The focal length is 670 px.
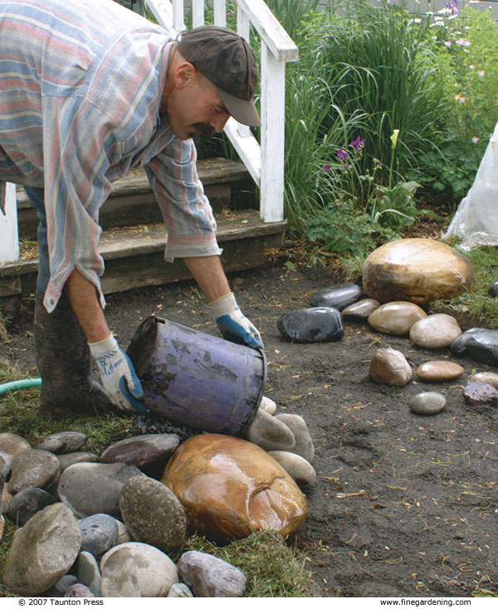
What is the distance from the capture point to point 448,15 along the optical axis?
22.4 ft

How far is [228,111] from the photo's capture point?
6.35 feet

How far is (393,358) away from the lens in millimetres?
3102

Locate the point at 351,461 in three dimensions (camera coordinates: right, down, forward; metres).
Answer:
(0.39, 0.60, 2.52)

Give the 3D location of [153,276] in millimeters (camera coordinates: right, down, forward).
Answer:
(-579, -169, 4055)

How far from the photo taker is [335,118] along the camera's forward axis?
5277 mm

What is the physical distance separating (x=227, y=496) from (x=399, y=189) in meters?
3.20

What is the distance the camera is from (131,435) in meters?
2.56

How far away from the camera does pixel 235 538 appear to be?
6.60 ft

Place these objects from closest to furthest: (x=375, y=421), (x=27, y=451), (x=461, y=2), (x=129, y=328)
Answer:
(x=27, y=451), (x=375, y=421), (x=129, y=328), (x=461, y=2)

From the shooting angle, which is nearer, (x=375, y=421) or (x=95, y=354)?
(x=95, y=354)

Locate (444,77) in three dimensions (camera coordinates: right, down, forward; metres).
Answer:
(1.59, -1.84, 5.40)

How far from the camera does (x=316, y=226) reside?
460 centimetres

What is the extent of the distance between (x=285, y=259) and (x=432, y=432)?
7.18 feet

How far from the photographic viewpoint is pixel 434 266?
3.83 meters

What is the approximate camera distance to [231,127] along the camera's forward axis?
455 centimetres

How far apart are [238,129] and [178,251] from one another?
2209mm

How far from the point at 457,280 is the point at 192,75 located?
2390mm

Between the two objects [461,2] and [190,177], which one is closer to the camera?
[190,177]

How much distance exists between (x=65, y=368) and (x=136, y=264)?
142 centimetres

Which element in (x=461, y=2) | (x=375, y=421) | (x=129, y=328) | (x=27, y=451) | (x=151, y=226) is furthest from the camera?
(x=461, y=2)

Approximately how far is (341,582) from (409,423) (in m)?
0.99

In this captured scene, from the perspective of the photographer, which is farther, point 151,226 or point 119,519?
point 151,226
